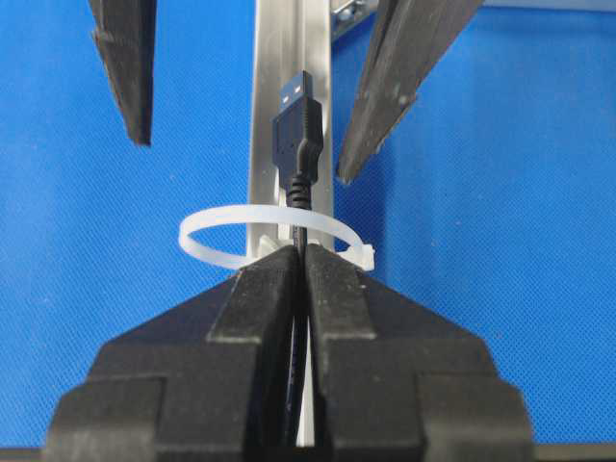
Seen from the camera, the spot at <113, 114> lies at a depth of 25.6 cm.
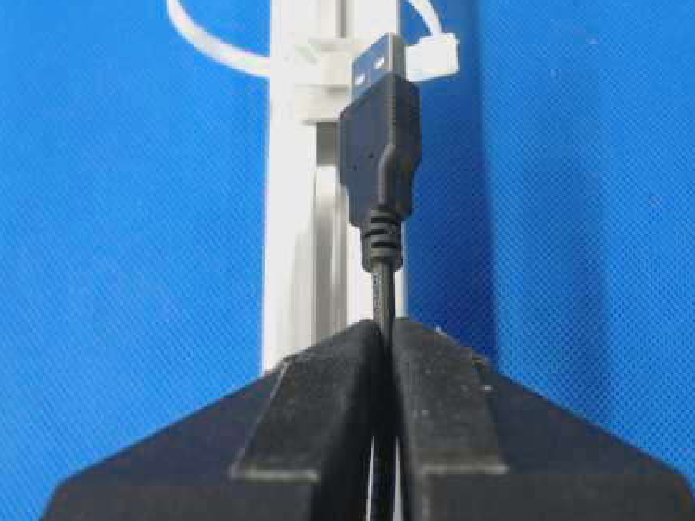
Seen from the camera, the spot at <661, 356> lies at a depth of 23.2 cm.
